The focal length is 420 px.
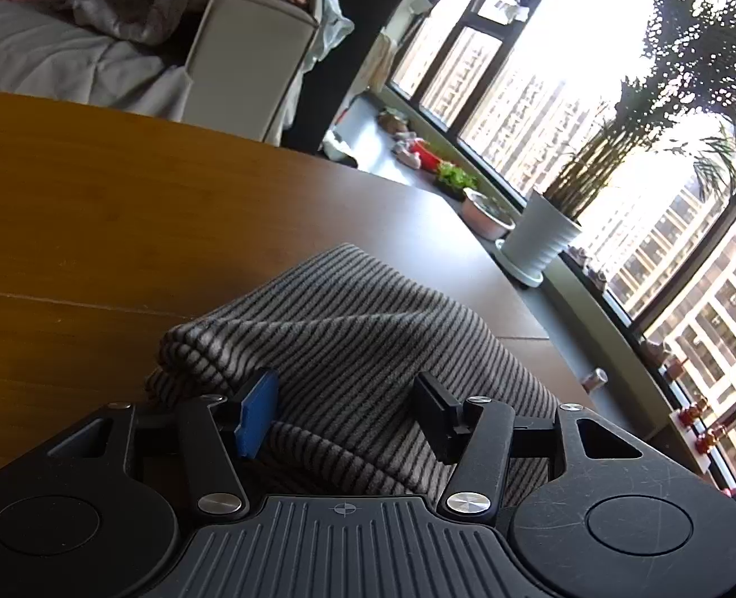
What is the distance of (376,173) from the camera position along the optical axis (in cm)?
224.1

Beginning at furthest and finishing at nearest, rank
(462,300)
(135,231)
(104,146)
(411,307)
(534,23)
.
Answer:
1. (534,23)
2. (462,300)
3. (104,146)
4. (135,231)
5. (411,307)

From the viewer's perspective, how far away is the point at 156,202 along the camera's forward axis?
0.883ft

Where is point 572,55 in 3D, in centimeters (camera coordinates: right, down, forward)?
(133.1, -152.5, 214.1)

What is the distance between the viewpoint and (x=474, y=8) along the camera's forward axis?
2860mm

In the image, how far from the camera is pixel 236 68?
2.456 ft

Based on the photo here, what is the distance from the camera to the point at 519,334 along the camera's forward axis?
398 mm

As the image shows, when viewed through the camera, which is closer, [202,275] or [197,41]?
[202,275]

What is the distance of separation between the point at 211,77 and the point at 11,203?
68.5 cm

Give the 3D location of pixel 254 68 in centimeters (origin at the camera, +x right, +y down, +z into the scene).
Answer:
(-23.2, -47.8, 76.4)

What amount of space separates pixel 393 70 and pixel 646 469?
4.383 metres

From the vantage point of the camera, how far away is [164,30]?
2.260ft

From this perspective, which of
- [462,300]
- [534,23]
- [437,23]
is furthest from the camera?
[437,23]

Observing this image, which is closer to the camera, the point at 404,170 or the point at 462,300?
the point at 462,300

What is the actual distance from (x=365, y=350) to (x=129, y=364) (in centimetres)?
11.2

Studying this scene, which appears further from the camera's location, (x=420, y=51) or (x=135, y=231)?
(x=420, y=51)

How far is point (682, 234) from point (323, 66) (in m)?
1.745

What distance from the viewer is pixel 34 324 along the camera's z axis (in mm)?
156

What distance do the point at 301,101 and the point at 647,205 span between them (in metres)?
1.690

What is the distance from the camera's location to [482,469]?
74 mm

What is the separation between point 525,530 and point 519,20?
3.303 m

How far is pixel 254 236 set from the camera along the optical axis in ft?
0.983

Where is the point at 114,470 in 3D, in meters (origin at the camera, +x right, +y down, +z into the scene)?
(-0.046, 0.032, 0.063)
